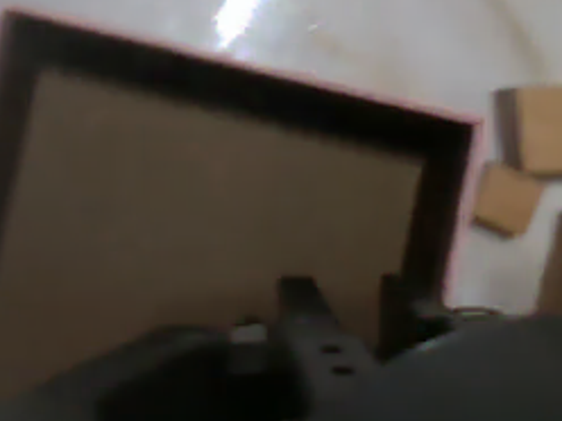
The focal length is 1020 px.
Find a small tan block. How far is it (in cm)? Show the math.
Pixel: (506, 200)
Endpoints: (494, 230), (516, 173)
Size in the image = √((516 − 494)² + (230 − 173)²) = 61 px
Real size ≈ 2.1 cm
Distance from the camera = focal length × real size / size in the image = 1020 × 2.1 / 61 = 35.1 cm
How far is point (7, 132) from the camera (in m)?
0.352
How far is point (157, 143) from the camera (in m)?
0.368
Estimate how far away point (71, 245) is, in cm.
36.7
